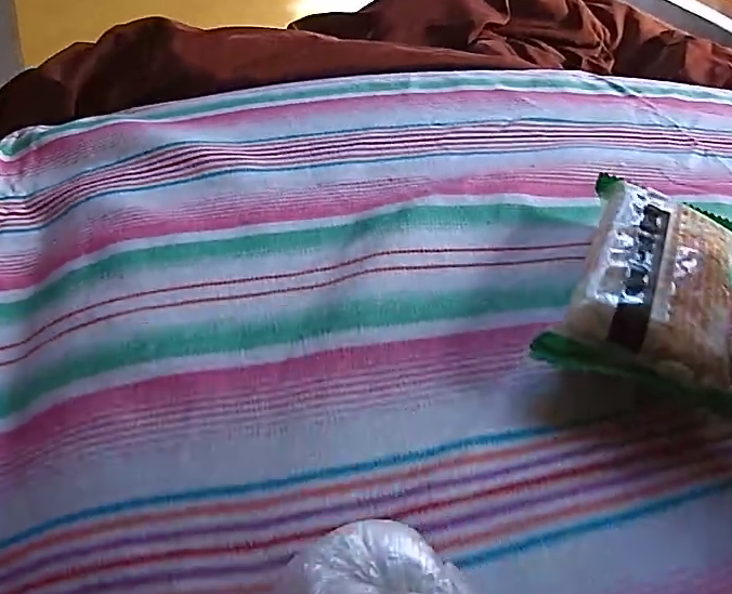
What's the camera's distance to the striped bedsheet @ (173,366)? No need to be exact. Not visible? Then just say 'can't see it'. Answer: Approximately 7 inches
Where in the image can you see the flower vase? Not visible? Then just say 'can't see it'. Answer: can't see it
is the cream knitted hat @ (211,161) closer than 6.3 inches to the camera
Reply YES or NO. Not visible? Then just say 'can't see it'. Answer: can't see it
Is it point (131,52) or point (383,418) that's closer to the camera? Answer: Point (383,418)
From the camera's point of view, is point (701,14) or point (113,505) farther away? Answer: Point (701,14)
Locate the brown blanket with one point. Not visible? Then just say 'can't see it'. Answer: (282,53)
